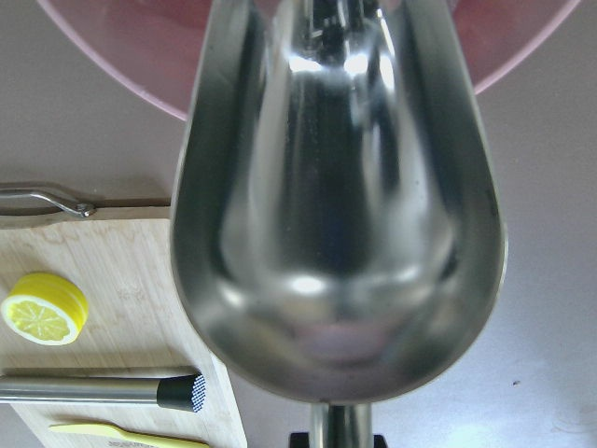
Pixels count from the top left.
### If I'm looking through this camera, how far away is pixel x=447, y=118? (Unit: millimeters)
I'd estimate 138 mm.

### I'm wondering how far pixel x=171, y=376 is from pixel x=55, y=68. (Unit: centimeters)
About 27.4 cm, straight-line.

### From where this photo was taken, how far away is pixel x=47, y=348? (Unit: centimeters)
Looks like 38.5 cm.

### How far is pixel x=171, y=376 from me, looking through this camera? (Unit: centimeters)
Around 39.6 cm.

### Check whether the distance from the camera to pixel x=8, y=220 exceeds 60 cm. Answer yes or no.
no

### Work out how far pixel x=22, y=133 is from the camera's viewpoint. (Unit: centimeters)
Roughly 27.9 cm.

